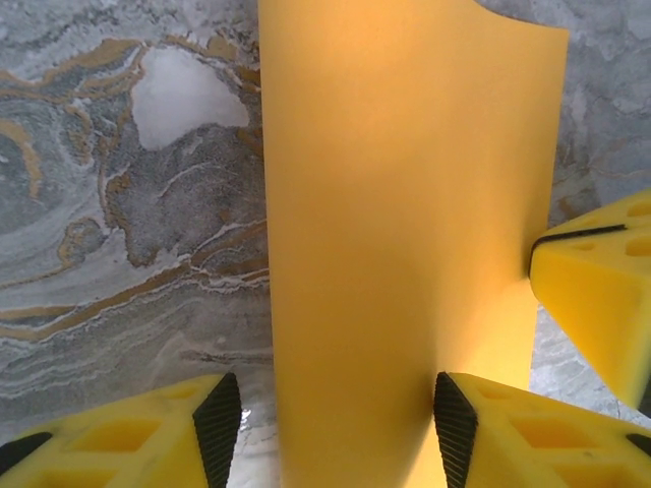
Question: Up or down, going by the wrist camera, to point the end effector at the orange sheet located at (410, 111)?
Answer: up

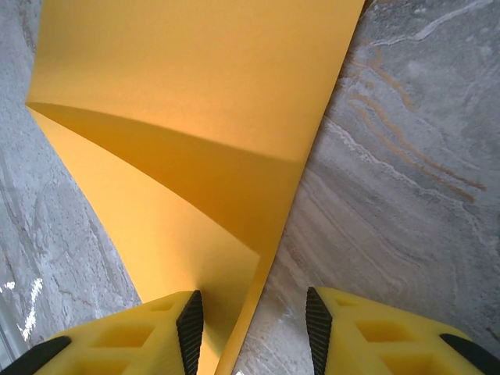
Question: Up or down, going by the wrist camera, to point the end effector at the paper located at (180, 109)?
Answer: up

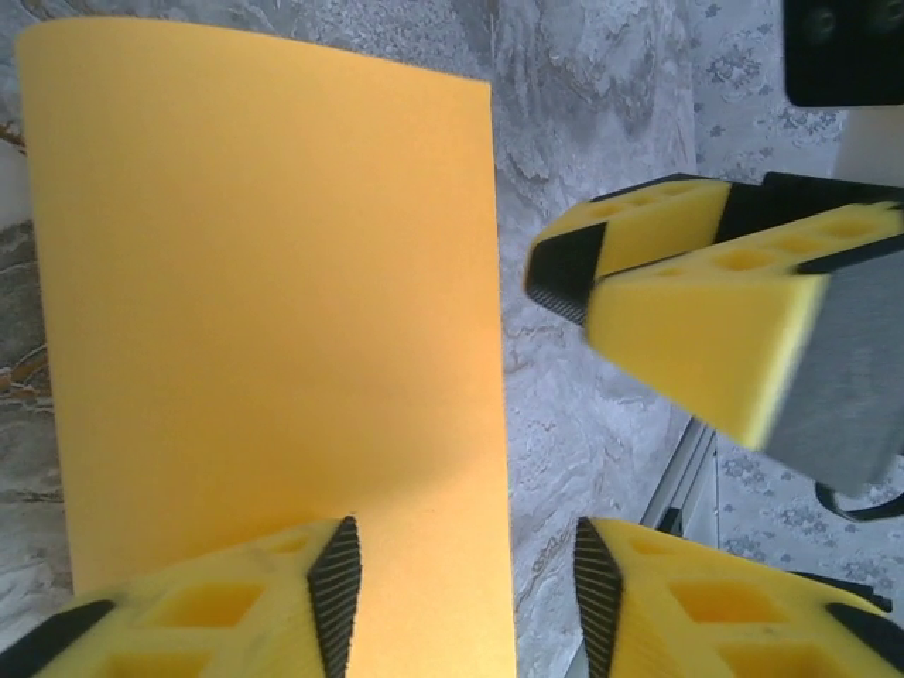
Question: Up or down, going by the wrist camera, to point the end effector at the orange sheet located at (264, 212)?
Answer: up

